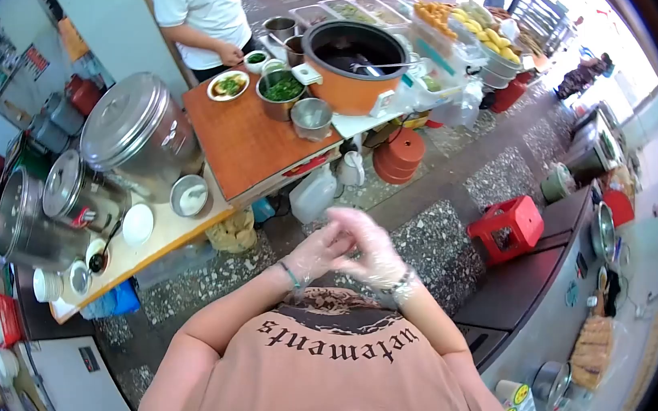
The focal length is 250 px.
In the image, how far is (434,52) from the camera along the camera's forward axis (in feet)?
3.000

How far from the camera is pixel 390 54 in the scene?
0.850m

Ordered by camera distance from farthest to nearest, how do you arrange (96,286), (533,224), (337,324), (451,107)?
(533,224) → (451,107) → (96,286) → (337,324)

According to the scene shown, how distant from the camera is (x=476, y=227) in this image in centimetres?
157.2

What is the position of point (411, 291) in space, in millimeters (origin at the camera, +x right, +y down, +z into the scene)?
(125, 127, 340)

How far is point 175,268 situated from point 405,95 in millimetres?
1527

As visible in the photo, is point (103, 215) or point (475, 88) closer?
point (103, 215)

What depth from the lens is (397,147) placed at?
4.569ft

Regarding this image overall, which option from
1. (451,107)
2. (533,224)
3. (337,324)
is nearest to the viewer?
(337,324)

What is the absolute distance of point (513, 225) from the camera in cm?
130.7

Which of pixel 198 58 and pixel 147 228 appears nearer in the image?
pixel 147 228

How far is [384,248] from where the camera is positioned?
1.103 ft

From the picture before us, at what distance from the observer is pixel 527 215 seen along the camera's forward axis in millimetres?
1193

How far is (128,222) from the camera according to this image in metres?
0.762

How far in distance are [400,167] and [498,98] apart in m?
1.597

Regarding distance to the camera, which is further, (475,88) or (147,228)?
(475,88)

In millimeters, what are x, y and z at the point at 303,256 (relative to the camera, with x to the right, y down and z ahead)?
(-36, 74, 357)

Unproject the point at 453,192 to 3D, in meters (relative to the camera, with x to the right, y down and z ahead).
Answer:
(0.940, -0.108, 1.696)

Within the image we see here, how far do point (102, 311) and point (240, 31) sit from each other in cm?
186.6

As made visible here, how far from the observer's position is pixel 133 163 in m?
0.733

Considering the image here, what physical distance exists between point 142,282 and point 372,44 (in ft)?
6.029

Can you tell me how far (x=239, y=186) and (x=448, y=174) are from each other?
155.1 centimetres

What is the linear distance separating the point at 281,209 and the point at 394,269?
1224mm
